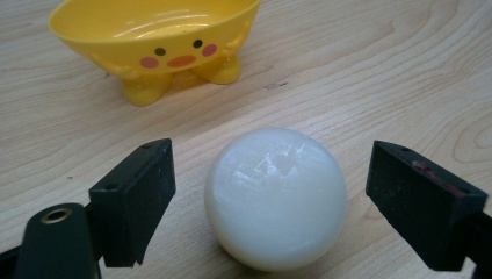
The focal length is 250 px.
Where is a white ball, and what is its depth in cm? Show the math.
Location: (276, 197)
Opposite edges: (204, 199), (346, 199)
Size in the image = 346 - 204 = 142 px
Actual size ~ 6.2 cm
Distance from the camera = focal length * actual size / size in the image = 250 * 6.2 / 142 = 10.9 cm
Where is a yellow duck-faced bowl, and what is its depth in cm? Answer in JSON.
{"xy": [156, 40], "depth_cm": 13.2}
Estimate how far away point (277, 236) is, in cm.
10.0
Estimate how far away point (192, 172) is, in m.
0.153
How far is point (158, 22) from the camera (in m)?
0.183
